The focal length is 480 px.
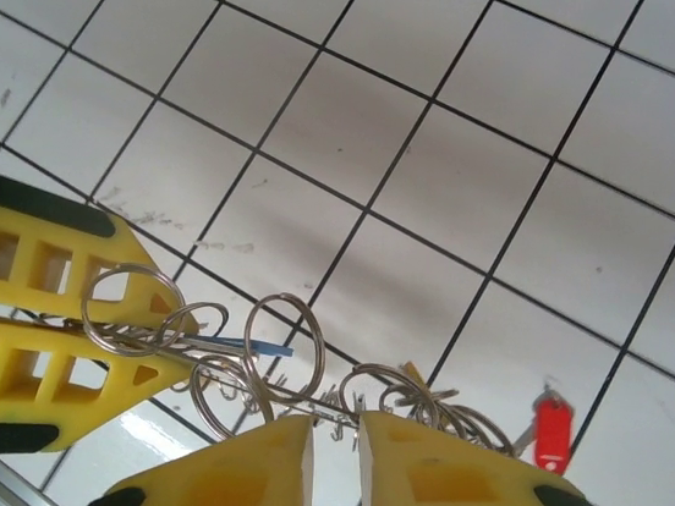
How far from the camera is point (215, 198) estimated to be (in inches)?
14.73

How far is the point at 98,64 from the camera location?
0.409 metres

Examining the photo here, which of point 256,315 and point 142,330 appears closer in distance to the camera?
point 142,330

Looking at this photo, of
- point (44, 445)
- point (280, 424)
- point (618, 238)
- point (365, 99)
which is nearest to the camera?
point (280, 424)

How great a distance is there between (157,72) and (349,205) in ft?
0.660

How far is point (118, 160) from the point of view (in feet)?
1.275

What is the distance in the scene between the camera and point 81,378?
357 millimetres

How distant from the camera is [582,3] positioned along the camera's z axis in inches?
14.87

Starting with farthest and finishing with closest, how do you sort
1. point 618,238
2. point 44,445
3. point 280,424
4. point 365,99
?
point 365,99 > point 618,238 > point 44,445 > point 280,424

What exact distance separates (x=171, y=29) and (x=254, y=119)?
4.54 inches

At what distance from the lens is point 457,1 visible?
1.272 ft

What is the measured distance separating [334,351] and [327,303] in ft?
0.113

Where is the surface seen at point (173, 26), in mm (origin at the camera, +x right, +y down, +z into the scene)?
(-141, -194, 409)

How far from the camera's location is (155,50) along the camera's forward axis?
40.5 cm

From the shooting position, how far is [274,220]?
36.6 centimetres

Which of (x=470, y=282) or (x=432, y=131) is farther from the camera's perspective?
(x=432, y=131)

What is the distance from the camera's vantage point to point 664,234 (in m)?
0.338

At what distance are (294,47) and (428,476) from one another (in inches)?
15.13

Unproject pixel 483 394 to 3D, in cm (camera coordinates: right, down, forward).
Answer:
(9.9, 9.6, 32.8)

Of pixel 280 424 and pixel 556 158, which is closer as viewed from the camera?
pixel 280 424

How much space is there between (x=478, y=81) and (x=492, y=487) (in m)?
0.359

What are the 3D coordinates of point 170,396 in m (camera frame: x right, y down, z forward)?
(-0.122, 0.105, 0.346)

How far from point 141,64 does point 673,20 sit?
0.420 m
